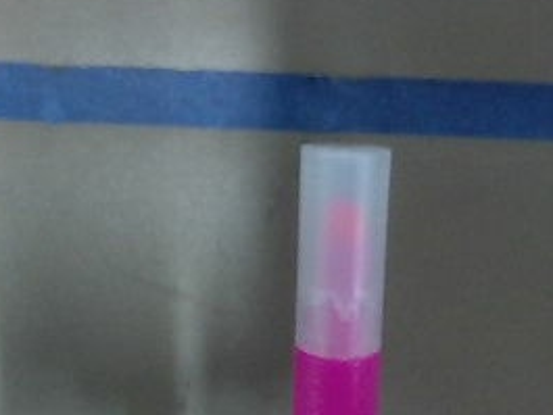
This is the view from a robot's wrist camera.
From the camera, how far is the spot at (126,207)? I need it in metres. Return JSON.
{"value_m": 0.177}

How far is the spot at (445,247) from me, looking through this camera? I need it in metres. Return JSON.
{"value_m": 0.174}

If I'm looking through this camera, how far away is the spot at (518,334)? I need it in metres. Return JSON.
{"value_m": 0.176}

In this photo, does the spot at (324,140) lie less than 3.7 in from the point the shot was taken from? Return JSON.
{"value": false}

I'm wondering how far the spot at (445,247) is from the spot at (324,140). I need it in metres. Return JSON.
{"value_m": 0.029}

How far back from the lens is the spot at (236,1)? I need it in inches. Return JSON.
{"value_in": 6.7}

